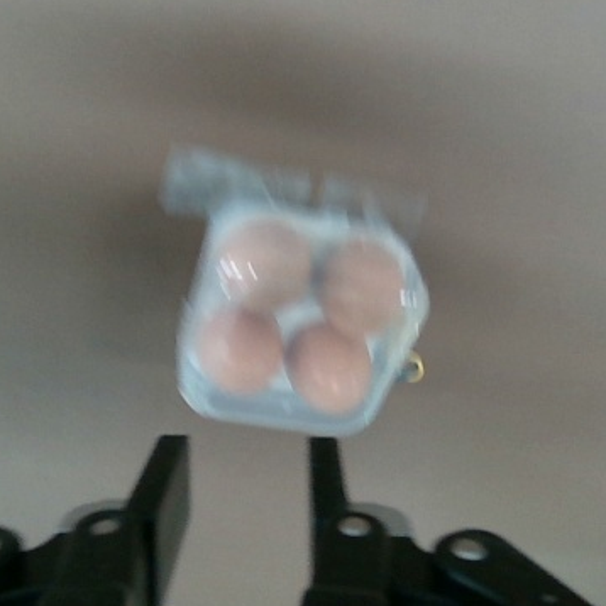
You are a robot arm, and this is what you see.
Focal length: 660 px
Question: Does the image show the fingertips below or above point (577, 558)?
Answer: above

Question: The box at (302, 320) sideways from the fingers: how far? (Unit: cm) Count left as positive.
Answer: -1.7

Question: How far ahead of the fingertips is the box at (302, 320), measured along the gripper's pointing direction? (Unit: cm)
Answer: 15.9

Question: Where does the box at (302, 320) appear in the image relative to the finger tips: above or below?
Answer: above

